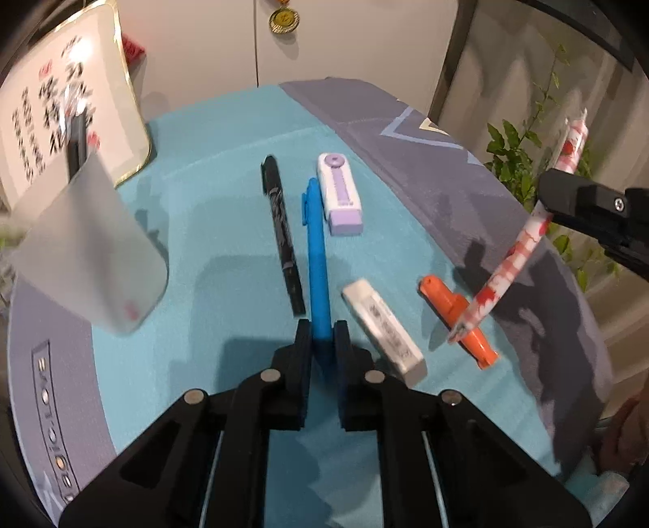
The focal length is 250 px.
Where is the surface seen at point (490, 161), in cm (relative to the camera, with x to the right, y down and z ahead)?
(52.3, -33.1, 61.5)

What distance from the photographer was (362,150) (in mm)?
218

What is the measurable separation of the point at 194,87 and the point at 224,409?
584 mm

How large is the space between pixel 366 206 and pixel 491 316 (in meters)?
0.119

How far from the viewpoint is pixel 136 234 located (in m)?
0.103

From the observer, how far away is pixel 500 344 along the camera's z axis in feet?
0.414

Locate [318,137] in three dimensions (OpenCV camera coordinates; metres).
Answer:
(-0.008, -0.126, 0.224)

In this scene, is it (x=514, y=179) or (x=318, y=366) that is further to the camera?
(x=514, y=179)

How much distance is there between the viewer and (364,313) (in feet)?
0.411

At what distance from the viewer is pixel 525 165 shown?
0.308m

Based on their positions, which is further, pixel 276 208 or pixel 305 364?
pixel 276 208

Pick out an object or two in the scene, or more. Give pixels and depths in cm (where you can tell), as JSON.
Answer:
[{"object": "frosted white pen cup", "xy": [87, 247]}, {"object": "framed calligraphy sign", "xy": [111, 88]}, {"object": "medal", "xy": [283, 19]}, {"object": "white eraser", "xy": [385, 329], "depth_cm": 12.1}, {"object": "blue pen", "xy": [314, 247], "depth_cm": 14.4}, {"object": "grey patterned cloth", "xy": [466, 195], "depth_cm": 19.9}]

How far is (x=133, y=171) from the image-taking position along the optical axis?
0.185m

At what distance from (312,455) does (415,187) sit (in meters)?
0.206

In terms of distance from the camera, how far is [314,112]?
25.7 cm

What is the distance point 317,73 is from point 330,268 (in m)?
0.553

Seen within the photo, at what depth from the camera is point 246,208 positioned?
0.559 feet

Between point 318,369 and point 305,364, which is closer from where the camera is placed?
point 305,364
